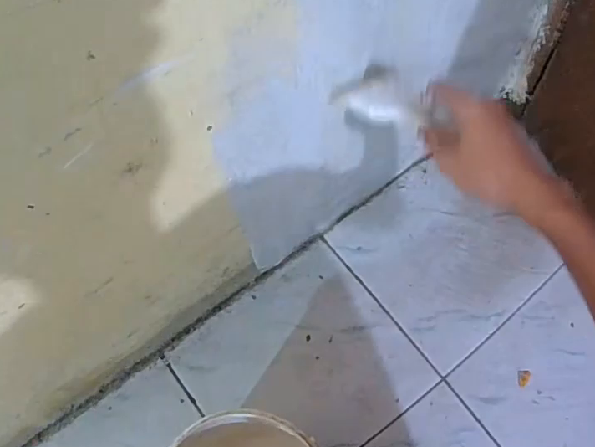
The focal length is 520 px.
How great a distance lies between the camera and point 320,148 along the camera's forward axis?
23.57 inches

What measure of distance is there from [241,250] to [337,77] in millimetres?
271

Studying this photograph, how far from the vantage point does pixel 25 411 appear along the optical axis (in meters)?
0.58

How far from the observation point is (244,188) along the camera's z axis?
1.797ft

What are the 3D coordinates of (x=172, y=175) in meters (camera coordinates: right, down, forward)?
(-0.111, -0.044, 0.451)

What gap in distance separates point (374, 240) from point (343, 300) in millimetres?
112

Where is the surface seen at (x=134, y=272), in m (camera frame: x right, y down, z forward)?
(-0.169, 0.049, 0.515)

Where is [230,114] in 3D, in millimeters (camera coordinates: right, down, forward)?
(-58, -96, 443)

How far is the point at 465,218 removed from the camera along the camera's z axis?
2.701 ft

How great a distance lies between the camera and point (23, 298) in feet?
1.37

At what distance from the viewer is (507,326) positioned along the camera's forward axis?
72.3 cm

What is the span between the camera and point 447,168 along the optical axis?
0.44 meters

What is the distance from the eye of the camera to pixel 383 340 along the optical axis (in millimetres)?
719

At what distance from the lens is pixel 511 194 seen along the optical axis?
15.23 inches
